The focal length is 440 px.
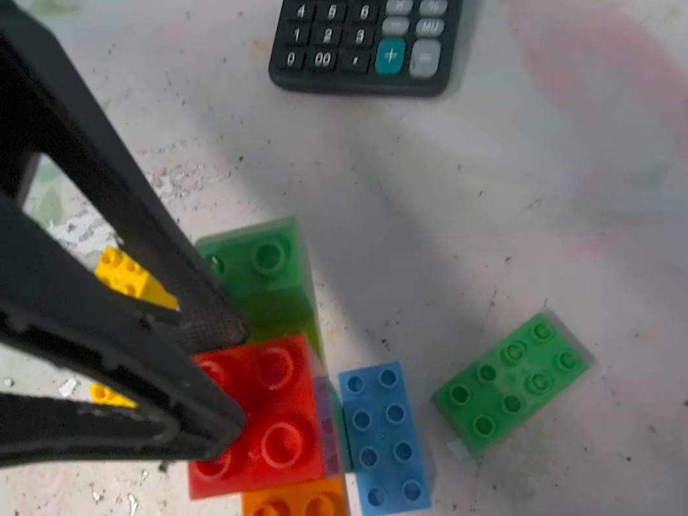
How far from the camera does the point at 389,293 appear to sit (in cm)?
25.6

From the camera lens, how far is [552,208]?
27.2 centimetres

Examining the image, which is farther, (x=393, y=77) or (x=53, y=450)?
(x=393, y=77)

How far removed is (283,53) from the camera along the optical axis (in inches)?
12.28

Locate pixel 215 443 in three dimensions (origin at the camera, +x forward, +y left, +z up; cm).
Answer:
(8.8, 2.7, -3.7)

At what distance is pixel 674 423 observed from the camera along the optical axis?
222 mm

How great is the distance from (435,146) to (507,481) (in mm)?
185

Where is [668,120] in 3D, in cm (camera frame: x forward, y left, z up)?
(29.2, -18.8, 7.4)

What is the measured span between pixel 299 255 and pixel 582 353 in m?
0.180

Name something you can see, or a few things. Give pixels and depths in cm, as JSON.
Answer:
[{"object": "green oblong brick", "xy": [510, 381], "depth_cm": 21.3}, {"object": "blue oblong brick", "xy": [383, 438], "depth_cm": 20.3}, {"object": "red brick", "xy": [272, 415], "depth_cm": 9.6}]

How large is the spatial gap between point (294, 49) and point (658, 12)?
0.236 m

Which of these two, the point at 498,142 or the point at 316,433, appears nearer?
the point at 316,433

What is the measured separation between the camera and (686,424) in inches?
8.72

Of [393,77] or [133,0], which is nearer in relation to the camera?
[393,77]

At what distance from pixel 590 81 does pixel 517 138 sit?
0.197 ft

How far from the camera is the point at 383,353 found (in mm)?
241

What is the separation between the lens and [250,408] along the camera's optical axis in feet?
0.316

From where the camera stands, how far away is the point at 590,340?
240 millimetres
